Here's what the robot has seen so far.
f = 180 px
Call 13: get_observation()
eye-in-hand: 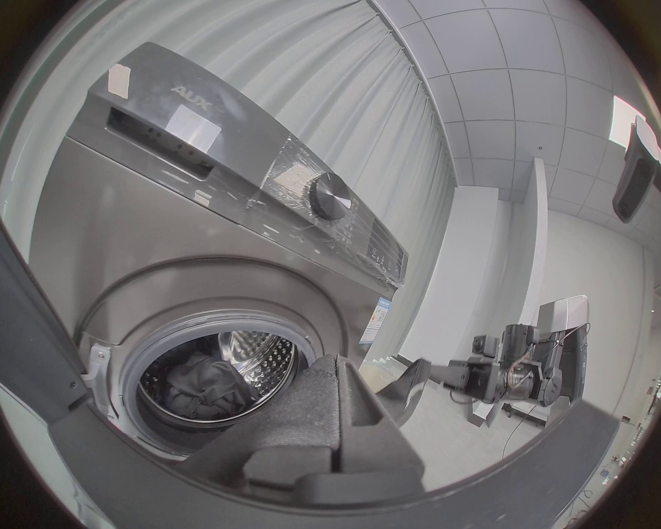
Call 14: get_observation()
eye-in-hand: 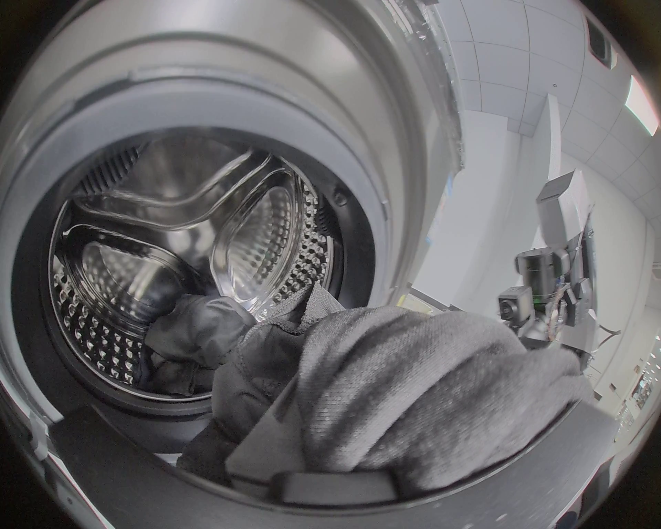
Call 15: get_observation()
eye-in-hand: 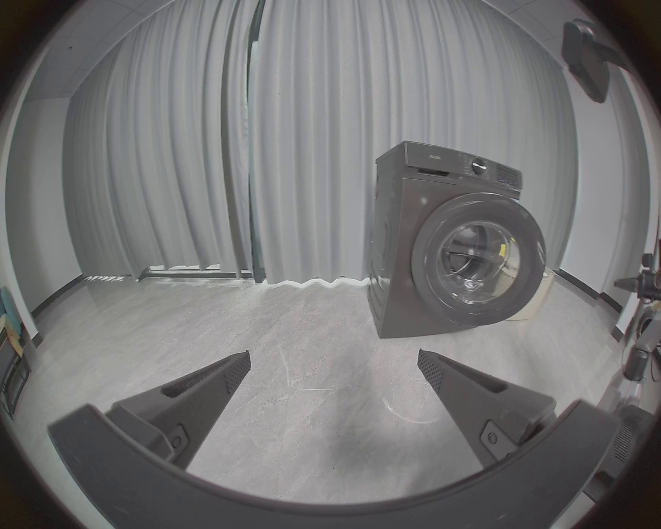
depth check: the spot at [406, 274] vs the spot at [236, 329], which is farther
the spot at [236, 329]

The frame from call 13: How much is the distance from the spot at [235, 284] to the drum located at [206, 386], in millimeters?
319 millimetres

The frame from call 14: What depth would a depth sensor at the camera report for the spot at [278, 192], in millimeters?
387 millimetres

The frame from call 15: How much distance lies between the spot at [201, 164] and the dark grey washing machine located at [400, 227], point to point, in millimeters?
1278 millimetres

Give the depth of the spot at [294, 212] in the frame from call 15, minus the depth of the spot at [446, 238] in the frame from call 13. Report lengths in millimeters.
-1242 millimetres

